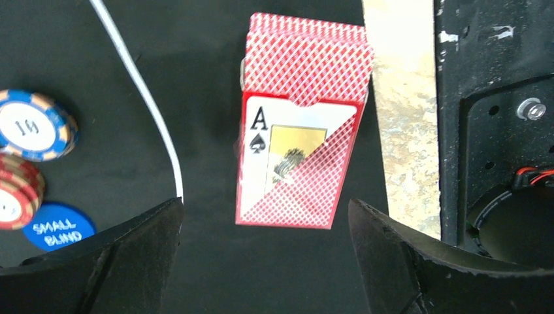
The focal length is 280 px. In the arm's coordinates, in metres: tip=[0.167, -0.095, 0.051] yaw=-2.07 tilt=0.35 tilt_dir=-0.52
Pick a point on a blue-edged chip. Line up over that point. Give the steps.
Blue-edged chip: pixel (37, 137)
Spot straight below the gripper: (267, 180)
Error right in the picture: about -0.127 m
Error up in the picture: about 0.029 m
Picture right, in the arm's axes = (cos(yaw), sin(yaw)) = (cos(-2.07), sin(-2.07)) = (-0.479, -0.878)
Picture up, in the arm's axes = (-sin(yaw), cos(yaw)) = (0.878, -0.479)
Move = error right * picture right + error up * picture up = -0.127 * (-0.479, -0.878) + 0.029 * (0.878, -0.479) = (0.086, 0.098) m
Goal = tip + move = (0.167, -0.095) + (0.086, 0.098) = (0.253, 0.003) m
Distance to move = sqrt(0.086^2 + 0.098^2) = 0.130 m
Already lined up (within 0.02 m)? 0.130 >= 0.02, so no
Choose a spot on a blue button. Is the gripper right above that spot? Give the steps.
Blue button: pixel (60, 226)
Spot straight below the gripper: (267, 180)
Error right in the picture: about -0.151 m
Error up in the picture: about -0.047 m
Picture right, in the arm's axes = (cos(yaw), sin(yaw)) = (cos(-2.07), sin(-2.07)) = (-0.479, -0.878)
Picture up, in the arm's axes = (-sin(yaw), cos(yaw)) = (0.878, -0.479)
Move = error right * picture right + error up * picture up = -0.151 * (-0.479, -0.878) + (-0.047) * (0.878, -0.479) = (0.031, 0.155) m
Goal = tip + move = (0.167, -0.095) + (0.031, 0.155) = (0.198, 0.060) m
Distance to move = sqrt(0.031^2 + 0.155^2) = 0.158 m
Lined up (within 0.02 m)? 0.158 >= 0.02, so no
